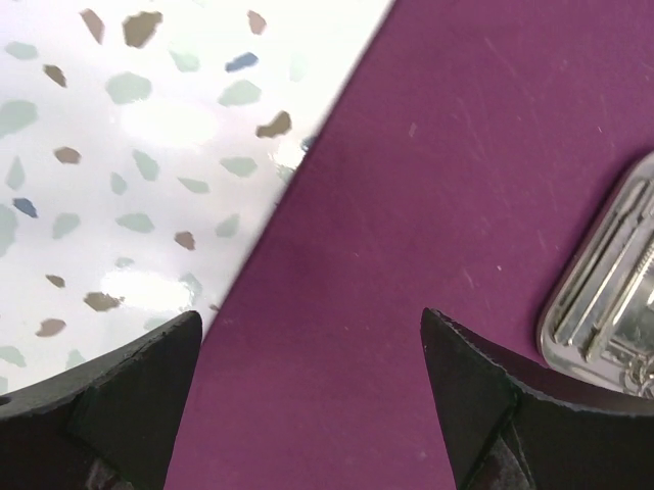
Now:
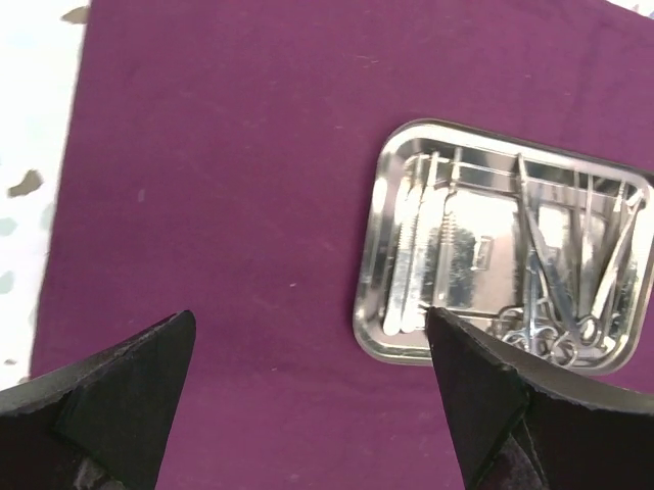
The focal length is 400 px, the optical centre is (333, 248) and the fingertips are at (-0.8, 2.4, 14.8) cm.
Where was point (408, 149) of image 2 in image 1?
[645, 171]
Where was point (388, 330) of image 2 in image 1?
[558, 339]
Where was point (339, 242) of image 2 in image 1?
[553, 241]
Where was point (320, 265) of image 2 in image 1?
[528, 258]
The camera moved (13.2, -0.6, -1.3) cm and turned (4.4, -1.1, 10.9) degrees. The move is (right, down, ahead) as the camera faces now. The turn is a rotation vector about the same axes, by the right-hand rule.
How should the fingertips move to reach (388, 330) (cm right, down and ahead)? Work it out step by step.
Match in image 1: (558, 339)
Lens distortion: small
Corrected for the turn = (558, 339) rotated by (-4.4, 1.1, -10.9) degrees = (589, 326)
Shift in x = 589 - 388 = 201 px
Pixels from centre = 589 - 333 = 256 px
Depth = (focal length * move right - pixels from centre * move ahead) / shift = (400 * 13.2 - 256 * (-1.3)) / 201 = (5280 - (-332.8)) / 201 = 5612.8 / 201 = 27.9 cm
Right of the camera = (x - centre x) * depth / focal length = (388 - 333) * 27.9 / 400 = 3.8 cm
Down from the camera = (y - centre y) * depth / focal length = (330 - 248) * 27.9 / 400 = 5.7 cm
Offset = (right, down, depth) - fingertips = (3.8, 5.7, 27.9) - (-0.8, 2.4, 14.8) = (4.6, 3.3, 13.1) cm
Between the fingers? no
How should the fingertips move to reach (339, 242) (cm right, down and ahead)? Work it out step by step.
Match in image 1: (553, 241)
Lens distortion: small
Corrected for the turn = (553, 241) rotated by (-4.4, 1.1, -10.9) degrees = (560, 229)
Shift in x = 560 - 339 = 221 px
Pixels from centre = 560 - 333 = 227 px
Depth = (focal length * move right - pixels from centre * move ahead) / shift = (400 * 13.2 - 227 * (-1.3)) / 221 = (5280 - (-295.1)) / 221 = 5575.1 / 221 = 25.2 cm
Right of the camera = (x - centre x) * depth / focal length = (339 - 333) * 25.2 / 400 = 0.4 cm
Down from the camera = (y - centre y) * depth / focal length = (242 - 248) * 25.2 / 400 = -0.4 cm
Offset = (right, down, depth) - fingertips = (0.4, -0.4, 25.2) - (-0.8, 2.4, 14.8) = (1.2, -2.8, 10.4) cm
Between the fingers? no
